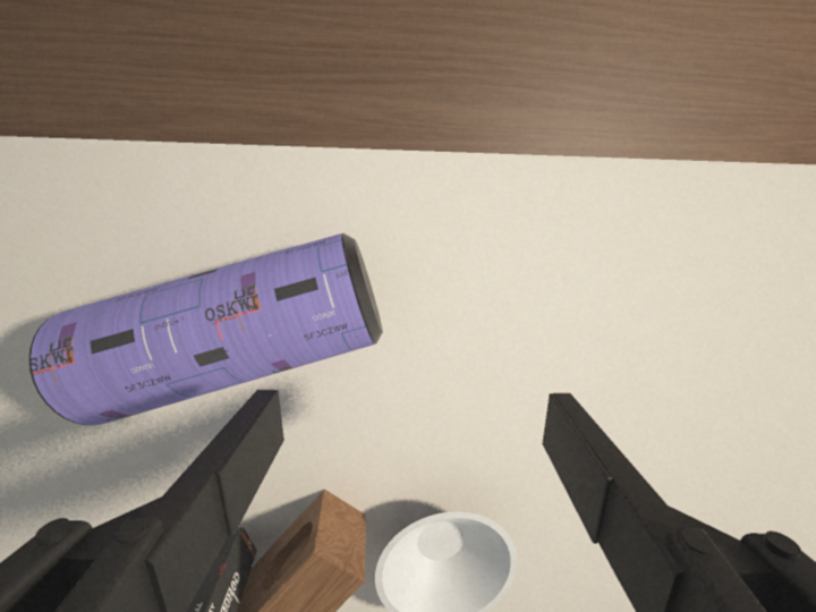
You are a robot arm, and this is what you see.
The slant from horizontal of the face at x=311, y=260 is 50°.
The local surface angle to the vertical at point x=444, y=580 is 49°.
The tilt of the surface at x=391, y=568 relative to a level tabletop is 42°.
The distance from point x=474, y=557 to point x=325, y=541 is 10.7 centimeters.
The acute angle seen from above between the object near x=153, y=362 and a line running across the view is 15°.
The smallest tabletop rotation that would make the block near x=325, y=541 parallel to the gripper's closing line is 49°.
